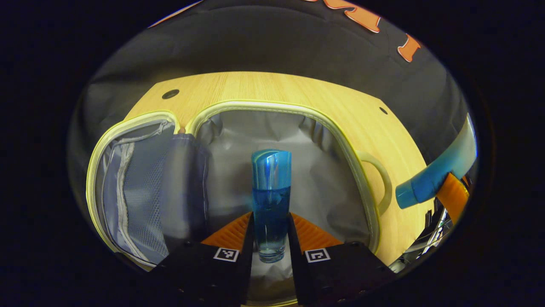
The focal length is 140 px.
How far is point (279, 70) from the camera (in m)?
0.428
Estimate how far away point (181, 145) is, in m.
0.150
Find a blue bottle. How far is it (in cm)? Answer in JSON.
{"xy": [271, 201], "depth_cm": 11.8}
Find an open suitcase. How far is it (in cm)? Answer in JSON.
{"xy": [239, 105], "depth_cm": 21.5}
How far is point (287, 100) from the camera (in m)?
0.378
